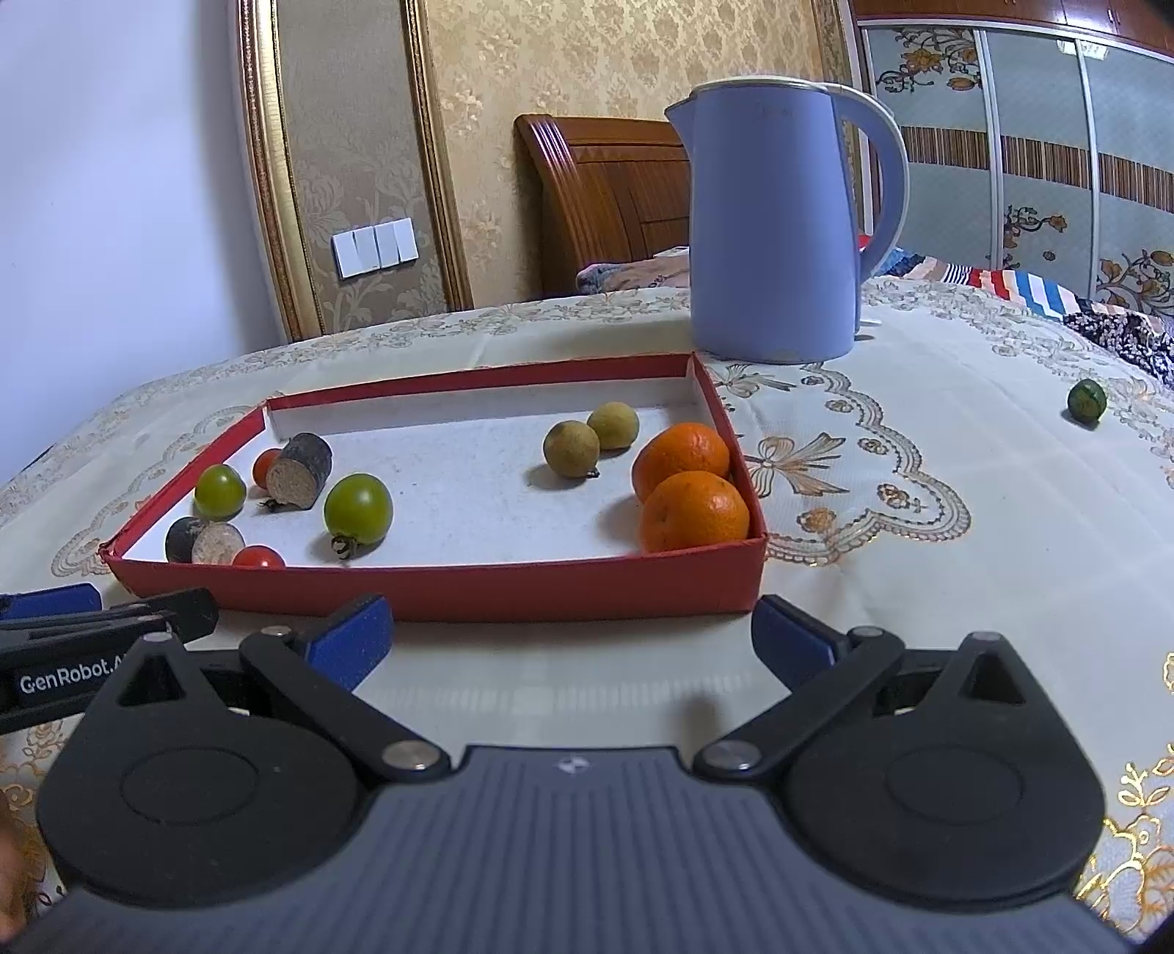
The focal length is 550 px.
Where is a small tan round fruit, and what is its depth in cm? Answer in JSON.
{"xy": [572, 445], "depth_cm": 26.8}
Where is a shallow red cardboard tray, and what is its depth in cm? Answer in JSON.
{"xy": [491, 538], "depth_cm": 24.7}
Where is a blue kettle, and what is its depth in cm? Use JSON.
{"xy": [780, 263], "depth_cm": 37.7}
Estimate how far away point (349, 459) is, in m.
0.337
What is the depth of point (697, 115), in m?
0.364
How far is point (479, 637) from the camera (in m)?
0.194
